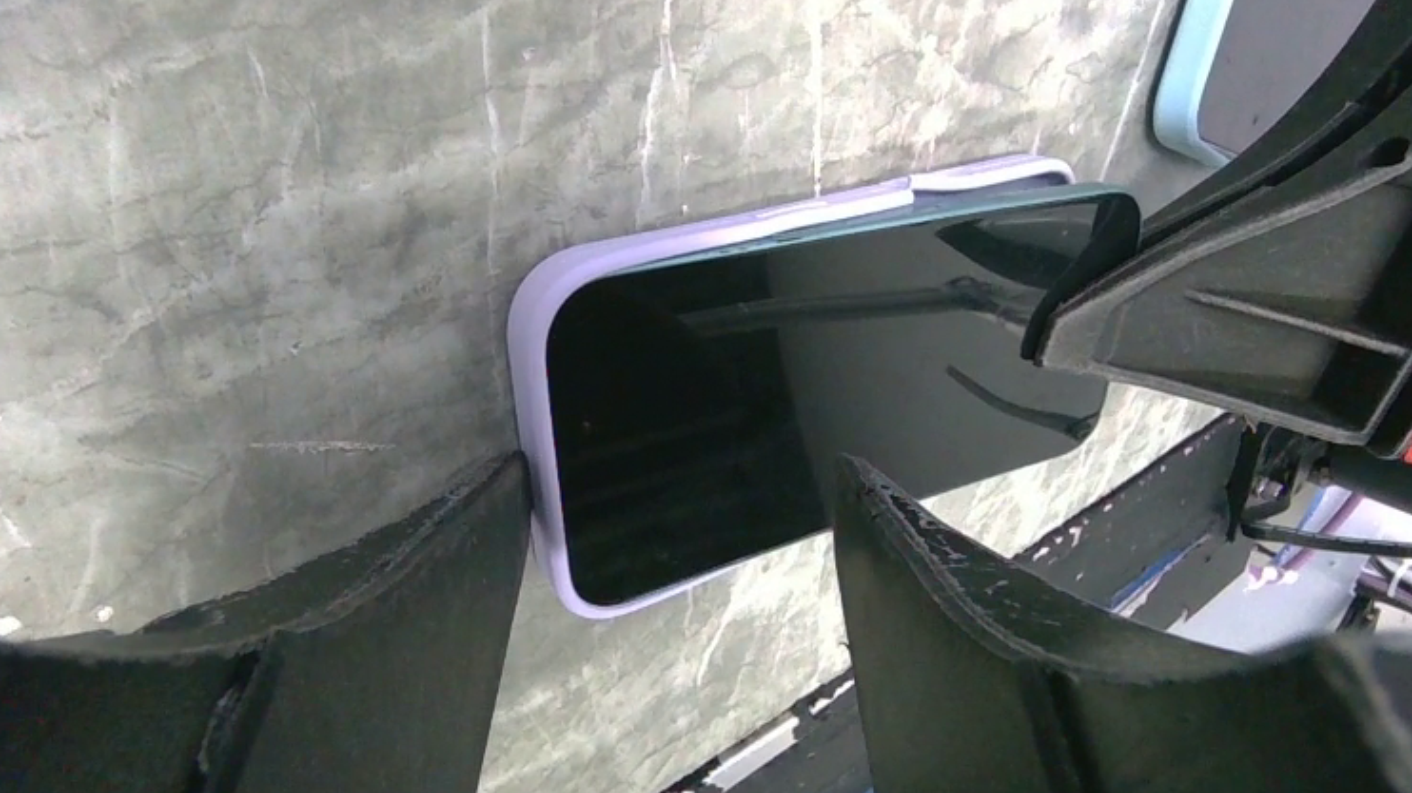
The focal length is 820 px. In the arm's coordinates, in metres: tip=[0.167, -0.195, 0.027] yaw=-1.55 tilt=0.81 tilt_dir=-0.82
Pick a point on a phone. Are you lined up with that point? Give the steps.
Phone: pixel (743, 345)
Where the gripper would land if lowered vertically: (654, 452)
Gap right in the image: about 0.019 m
Gap up in the image: about 0.019 m
Image right, in the arm's axes = (cos(yaw), sin(yaw)) = (cos(-1.55), sin(-1.55)) = (0.021, -1.000)
Image up, in the arm's axes = (-sin(yaw), cos(yaw)) = (1.000, 0.021)
Move = gap right * image right + gap up * image up = 0.019 * (0.021, -1.000) + 0.019 * (1.000, 0.021) = (0.019, -0.019) m
New position = tip + move = (0.167, -0.195) + (0.019, -0.019) = (0.186, -0.214) m
Length of the move = sqrt(0.019^2 + (-0.019)^2) = 0.027 m
Lined up (within 0.02 m)? 0.027 >= 0.02, so no
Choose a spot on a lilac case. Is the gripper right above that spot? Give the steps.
Lilac case: pixel (659, 246)
Where the gripper would land if lowered vertically: (654, 452)
Gap right in the image: about 0.003 m
Gap up in the image: about 0.039 m
Image right, in the arm's axes = (cos(yaw), sin(yaw)) = (cos(-1.55), sin(-1.55)) = (0.021, -1.000)
Image up, in the arm's axes = (-sin(yaw), cos(yaw)) = (1.000, 0.021)
Move = gap right * image right + gap up * image up = 0.003 * (0.021, -1.000) + 0.039 * (1.000, 0.021) = (0.039, -0.002) m
New position = tip + move = (0.167, -0.195) + (0.039, -0.002) = (0.206, -0.197) m
Length of the move = sqrt(0.039^2 + (-0.002)^2) = 0.039 m
Lined up (within 0.02 m)? 0.039 >= 0.02, so no
